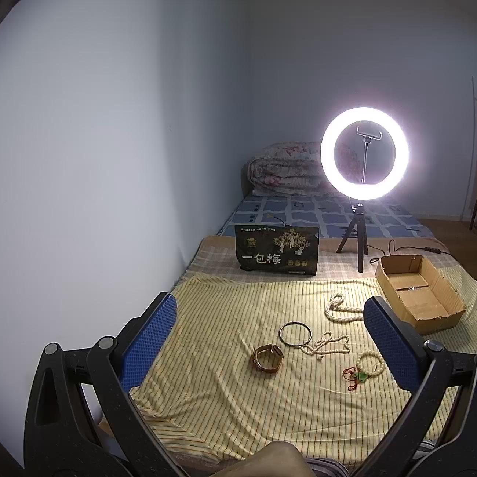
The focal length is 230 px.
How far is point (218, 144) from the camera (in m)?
0.95
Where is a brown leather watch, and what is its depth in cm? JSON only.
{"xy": [268, 348], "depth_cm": 41.1}
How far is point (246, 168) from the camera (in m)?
1.49
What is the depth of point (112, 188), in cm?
37.2
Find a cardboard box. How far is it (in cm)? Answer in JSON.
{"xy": [423, 298], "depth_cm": 49.0}
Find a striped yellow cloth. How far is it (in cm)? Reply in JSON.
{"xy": [203, 396], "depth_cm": 31.4}
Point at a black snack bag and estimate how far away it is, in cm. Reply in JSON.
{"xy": [264, 247], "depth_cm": 65.0}
